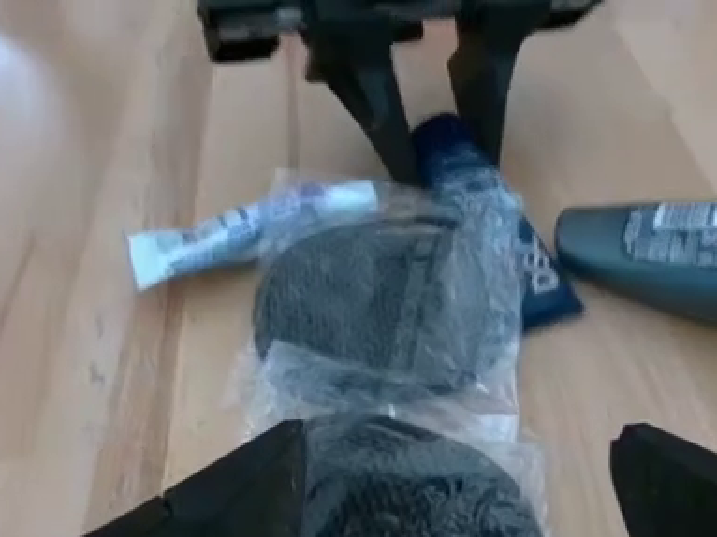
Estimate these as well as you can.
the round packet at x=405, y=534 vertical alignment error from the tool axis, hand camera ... 6 centimeters down.
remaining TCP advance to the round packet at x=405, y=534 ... 5 centimeters.
